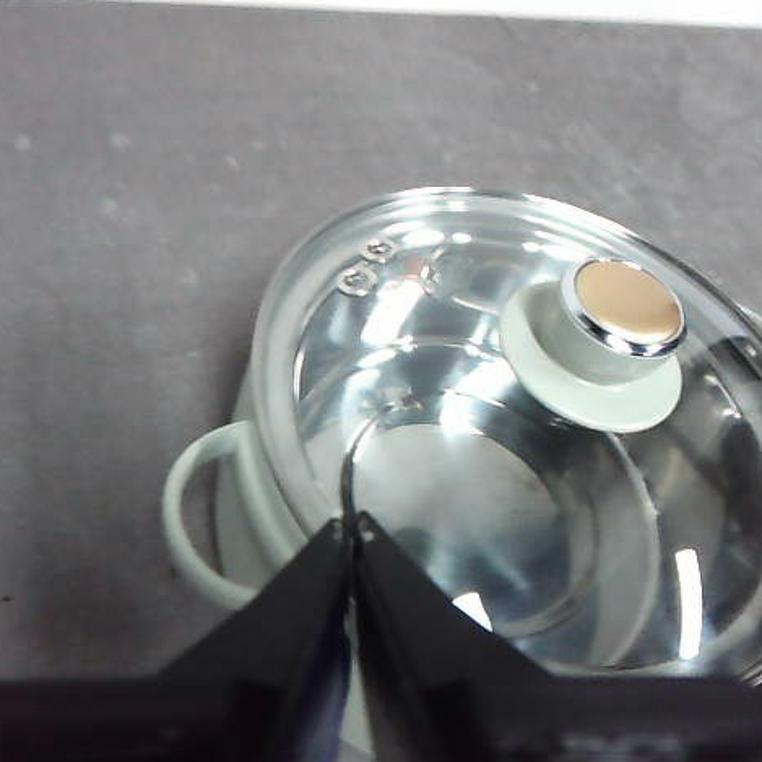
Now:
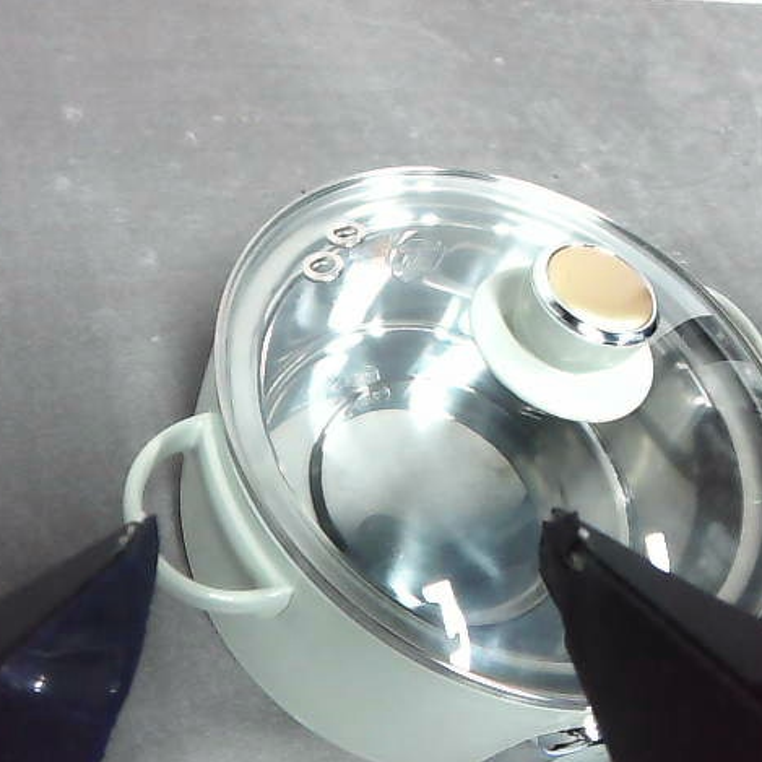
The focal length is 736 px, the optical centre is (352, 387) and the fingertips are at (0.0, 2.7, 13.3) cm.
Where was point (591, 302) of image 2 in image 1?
[619, 314]
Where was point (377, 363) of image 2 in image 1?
[409, 378]
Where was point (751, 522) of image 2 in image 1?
out of view
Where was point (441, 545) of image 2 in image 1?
[469, 557]
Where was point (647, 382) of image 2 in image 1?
[675, 393]
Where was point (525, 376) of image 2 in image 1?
[553, 388]
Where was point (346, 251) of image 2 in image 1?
[380, 266]
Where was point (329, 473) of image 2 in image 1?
[359, 485]
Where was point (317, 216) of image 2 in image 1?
[352, 234]
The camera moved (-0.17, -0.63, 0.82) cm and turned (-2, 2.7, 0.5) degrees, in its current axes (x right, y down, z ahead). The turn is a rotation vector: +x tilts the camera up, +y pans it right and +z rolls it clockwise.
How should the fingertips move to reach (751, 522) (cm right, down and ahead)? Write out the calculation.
Same point in image 1: out of view, so can't triangulate
Depth by eye ≈ 28.9 cm
Right of the camera ≈ 15.5 cm
Down from the camera ≈ 5.2 cm
Offset = (right, down, depth) - fingertips = (15.5, 5.2, 28.9) - (0.0, 2.7, 13.3) = (15.5, 2.5, 15.6) cm
If I closed now, would that point be between the fingertips? no
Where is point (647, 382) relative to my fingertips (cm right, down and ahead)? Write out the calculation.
Same point in image 1: (675, 393)
Lens distortion: small
Without the rotation = (675, 393) rotated by (2, -2.7, -0.5) degrees = (634, 365)
Disparity in y = 365 - 382 = -17 px
Pixels from centre = 365 - 387 = -22 px
Depth = (focal length × move down - pixels from centre × move ahead) / disparity = (736 × (-0.63) - (-22) × 0.82) / (-17) = (-463.68 - (-18.04)) / (-17) = -445.64 / (-17) = 26.2 cm
Right of the camera = (x - centre x) × depth / focal length = (647 - 352) × 26.2 / 736 = 10.5 cm
Down from the camera = (y - centre y) × depth / focal length = (382 - 387) × 26.2 / 736 = -0.2 cm
Offset = (right, down, depth) - fingertips = (10.5, -0.2, 26.2) - (0.0, 2.7, 13.3) = (10.5, -2.9, 12.9) cm
If I closed now, would that point be between the fingertips? no
